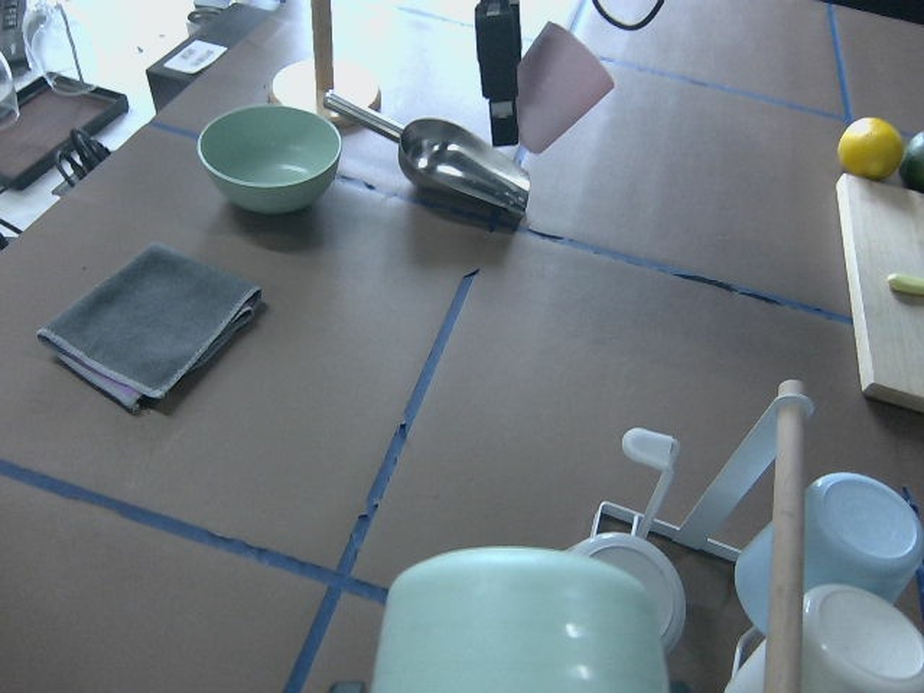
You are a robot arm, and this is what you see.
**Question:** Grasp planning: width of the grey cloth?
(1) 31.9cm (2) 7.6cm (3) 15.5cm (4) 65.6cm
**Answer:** (3) 15.5cm

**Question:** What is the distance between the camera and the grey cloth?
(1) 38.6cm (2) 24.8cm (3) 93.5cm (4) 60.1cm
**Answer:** (4) 60.1cm

